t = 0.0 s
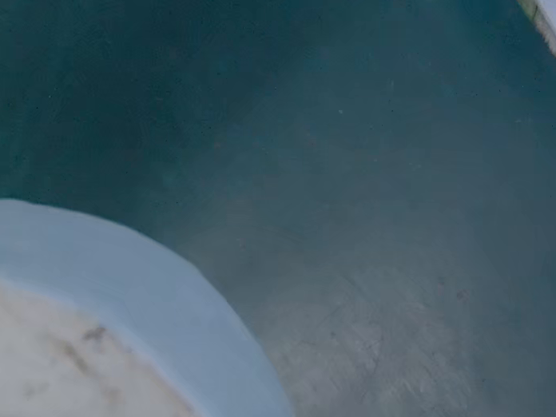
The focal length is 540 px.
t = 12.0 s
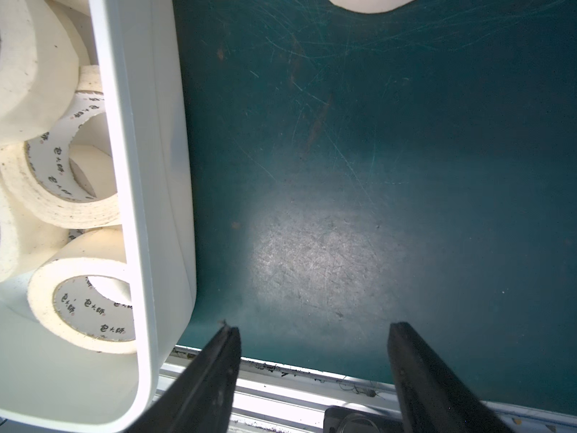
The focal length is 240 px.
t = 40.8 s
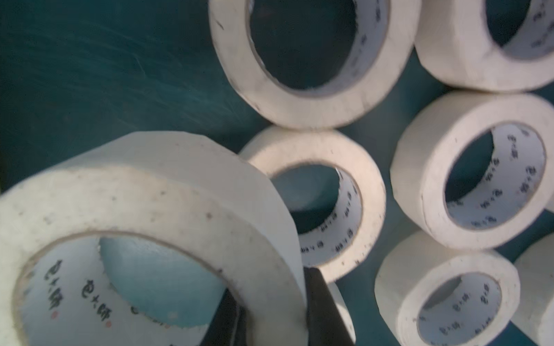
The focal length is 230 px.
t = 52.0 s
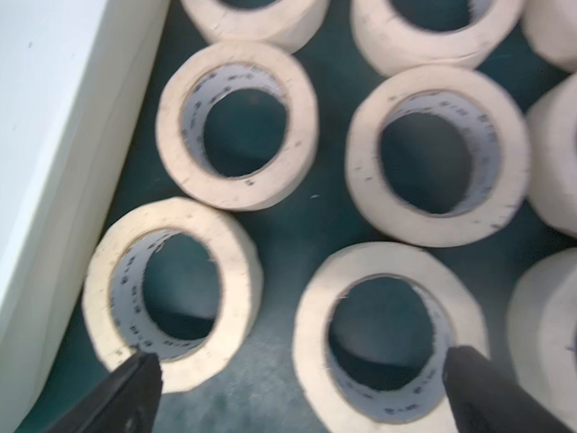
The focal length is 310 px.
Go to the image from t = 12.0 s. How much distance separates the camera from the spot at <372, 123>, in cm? 19.1 centimetres.
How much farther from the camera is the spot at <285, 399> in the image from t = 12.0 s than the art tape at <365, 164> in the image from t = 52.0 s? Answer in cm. 5.4 centimetres.
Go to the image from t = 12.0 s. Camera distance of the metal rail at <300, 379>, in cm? 26.2 centimetres.
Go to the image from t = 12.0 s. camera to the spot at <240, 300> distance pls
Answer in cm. 26.1 centimetres.
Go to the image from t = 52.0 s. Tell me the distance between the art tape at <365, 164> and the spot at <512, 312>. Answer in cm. 14.3 centimetres.
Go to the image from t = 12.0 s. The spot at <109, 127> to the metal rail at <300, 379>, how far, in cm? 26.6 centimetres.
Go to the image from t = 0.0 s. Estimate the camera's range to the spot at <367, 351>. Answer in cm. 23.7 centimetres.
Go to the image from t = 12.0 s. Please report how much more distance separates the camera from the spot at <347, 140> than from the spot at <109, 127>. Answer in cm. 5.3 centimetres.
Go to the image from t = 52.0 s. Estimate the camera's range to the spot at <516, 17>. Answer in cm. 21.3 centimetres.
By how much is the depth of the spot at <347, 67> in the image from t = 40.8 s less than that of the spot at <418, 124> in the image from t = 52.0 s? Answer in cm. 8.6 centimetres.
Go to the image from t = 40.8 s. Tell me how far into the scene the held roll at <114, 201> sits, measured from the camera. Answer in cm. 5.6 centimetres.
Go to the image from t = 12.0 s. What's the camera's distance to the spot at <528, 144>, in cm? 16.5 centimetres.
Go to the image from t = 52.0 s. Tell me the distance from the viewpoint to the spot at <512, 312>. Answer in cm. 21.6 centimetres.
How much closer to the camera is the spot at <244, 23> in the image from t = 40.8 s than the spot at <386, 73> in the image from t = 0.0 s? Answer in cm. 10.0 centimetres.
